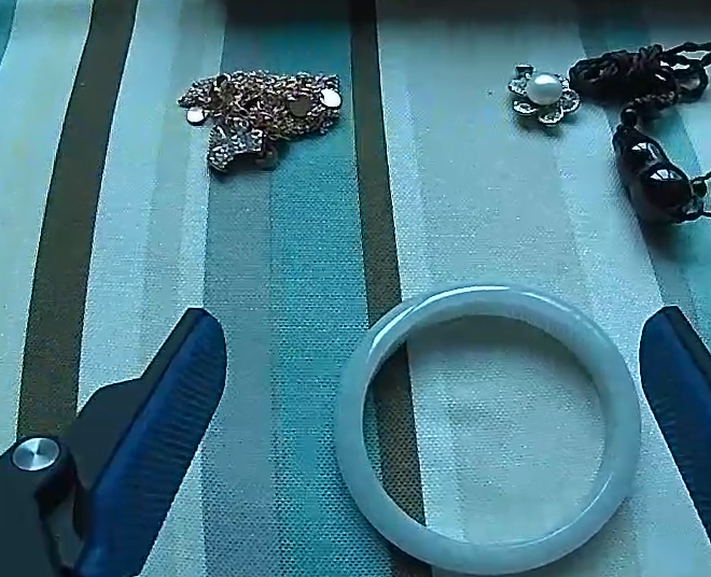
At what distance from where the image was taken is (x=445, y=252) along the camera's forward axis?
16.8cm

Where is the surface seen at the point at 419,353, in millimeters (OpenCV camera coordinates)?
(15, 16, 158)

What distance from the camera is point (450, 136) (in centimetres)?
18.2

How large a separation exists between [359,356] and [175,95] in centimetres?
10.0

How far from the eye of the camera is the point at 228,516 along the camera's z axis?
144mm

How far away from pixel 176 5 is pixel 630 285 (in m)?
0.17

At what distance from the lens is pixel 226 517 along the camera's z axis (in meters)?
0.14

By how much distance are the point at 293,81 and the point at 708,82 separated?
13.5 centimetres

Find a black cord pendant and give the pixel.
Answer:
(660, 186)

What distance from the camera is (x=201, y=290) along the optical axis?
0.17 m

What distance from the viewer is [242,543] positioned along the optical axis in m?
0.14

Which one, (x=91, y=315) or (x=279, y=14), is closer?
(x=91, y=315)

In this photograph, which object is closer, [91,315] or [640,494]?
[640,494]

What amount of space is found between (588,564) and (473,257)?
8.2 centimetres

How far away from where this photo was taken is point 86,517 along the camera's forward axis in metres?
0.07

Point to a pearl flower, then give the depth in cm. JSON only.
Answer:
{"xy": [543, 96], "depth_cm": 18.0}

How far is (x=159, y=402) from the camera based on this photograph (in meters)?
0.10

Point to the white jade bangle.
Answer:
(486, 430)

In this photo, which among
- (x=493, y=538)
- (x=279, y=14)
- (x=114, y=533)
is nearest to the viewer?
(x=114, y=533)

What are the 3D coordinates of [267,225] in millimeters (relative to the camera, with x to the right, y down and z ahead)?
(-23, -16, 172)
